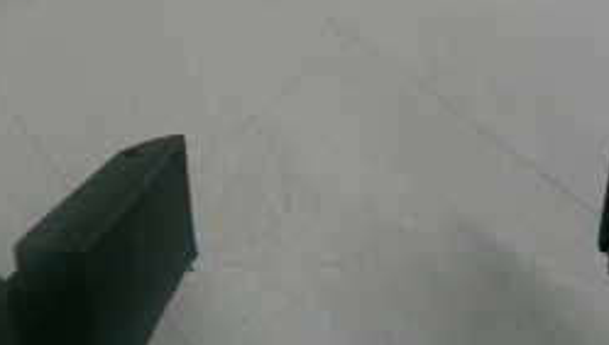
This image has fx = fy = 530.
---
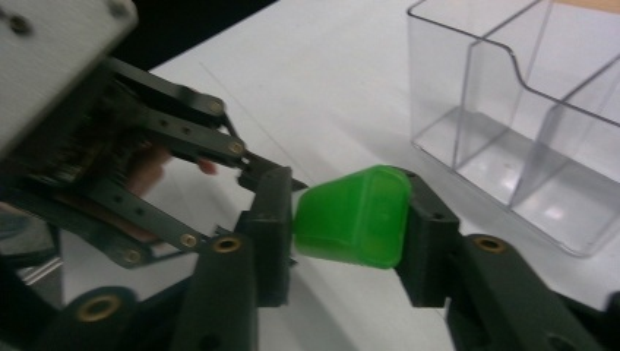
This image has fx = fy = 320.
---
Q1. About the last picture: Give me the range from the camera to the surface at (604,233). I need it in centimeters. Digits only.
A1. 16.9

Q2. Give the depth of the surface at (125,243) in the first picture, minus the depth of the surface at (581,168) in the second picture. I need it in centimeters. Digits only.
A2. -11.9

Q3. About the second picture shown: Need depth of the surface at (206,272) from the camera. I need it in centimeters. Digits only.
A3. 6.0

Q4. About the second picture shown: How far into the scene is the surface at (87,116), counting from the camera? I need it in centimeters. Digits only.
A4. 12.7

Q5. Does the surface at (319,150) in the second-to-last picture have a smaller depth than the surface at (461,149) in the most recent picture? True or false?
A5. True

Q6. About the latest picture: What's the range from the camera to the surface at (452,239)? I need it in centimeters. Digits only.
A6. 7.4

